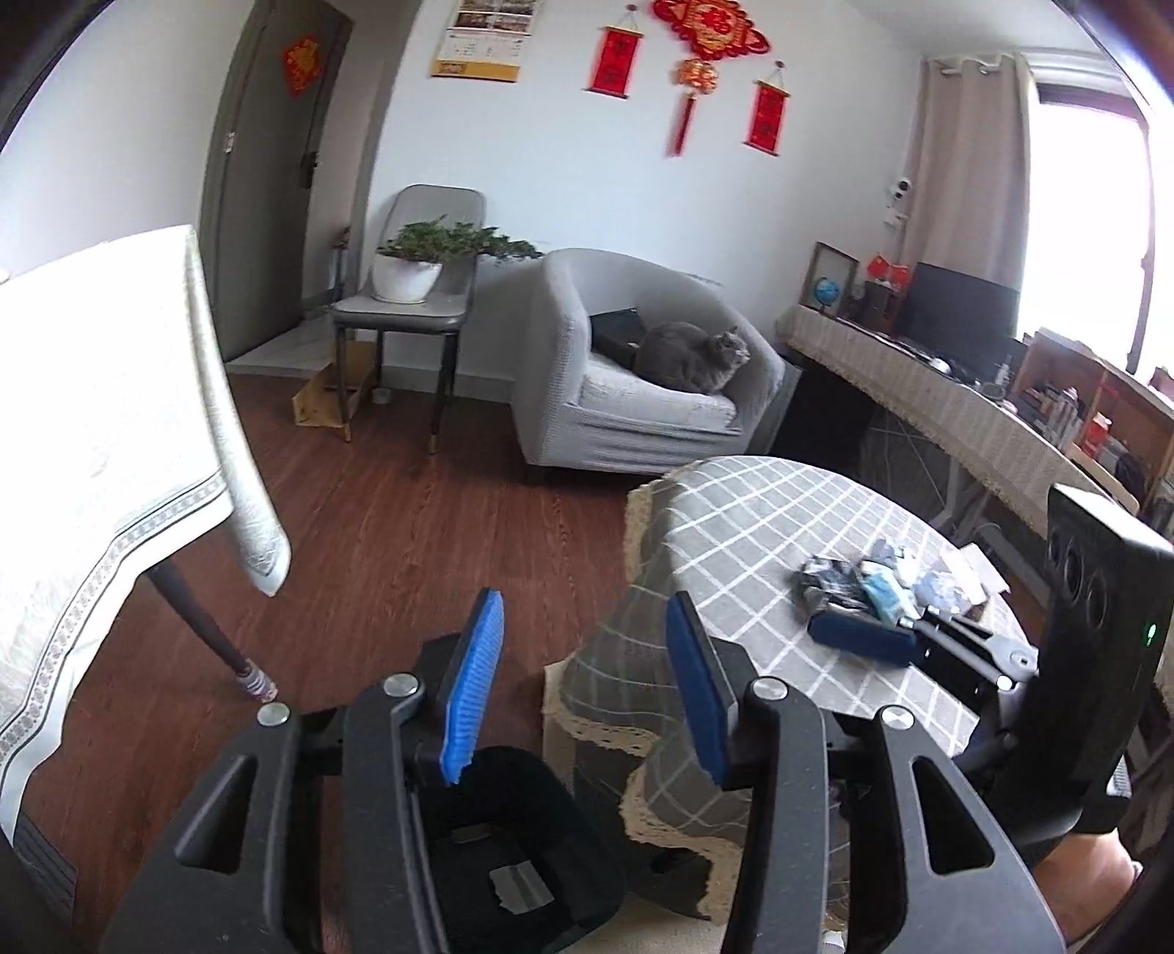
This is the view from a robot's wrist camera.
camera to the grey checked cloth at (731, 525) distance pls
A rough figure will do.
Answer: about 39 centimeters
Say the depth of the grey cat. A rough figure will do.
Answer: about 118 centimeters
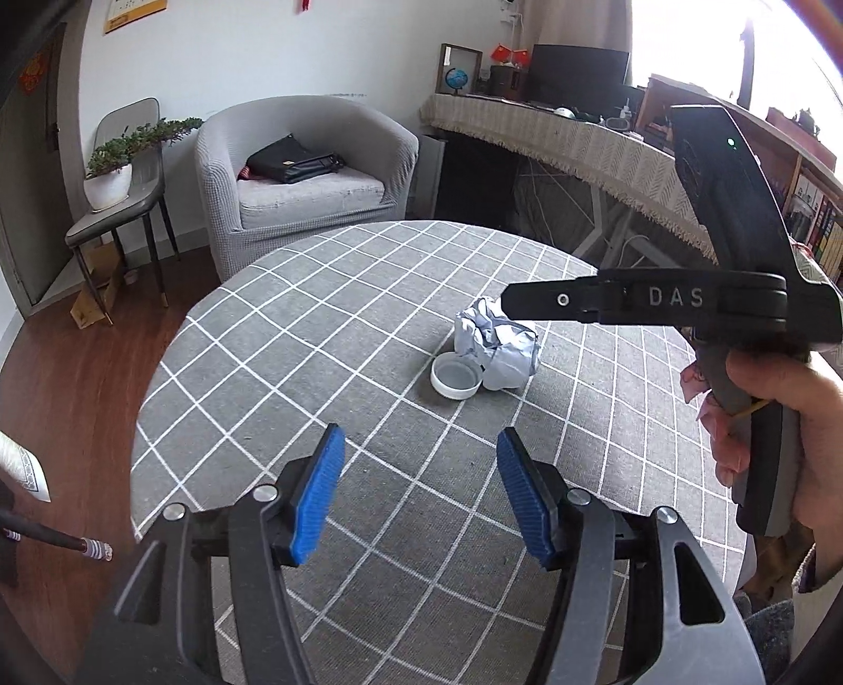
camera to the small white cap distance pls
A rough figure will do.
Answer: about 19 centimeters
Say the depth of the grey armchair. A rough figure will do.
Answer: about 79 centimeters
